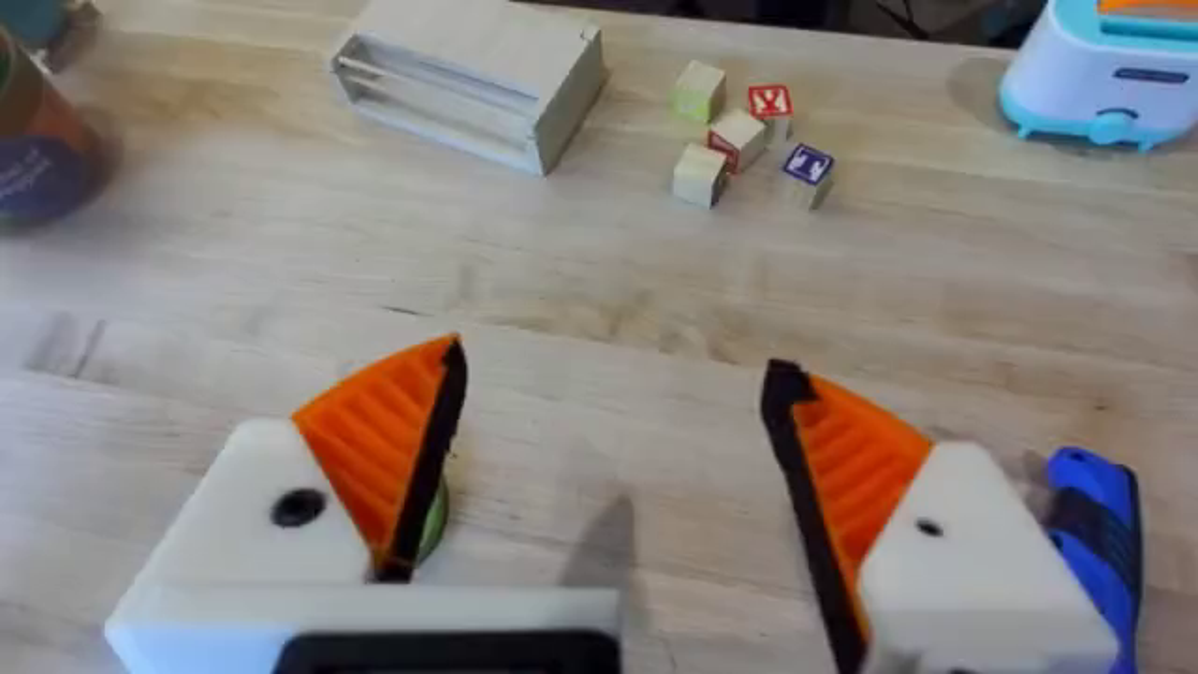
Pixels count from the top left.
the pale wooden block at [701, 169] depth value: 48.2 cm.
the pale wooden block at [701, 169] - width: 3.7 cm.
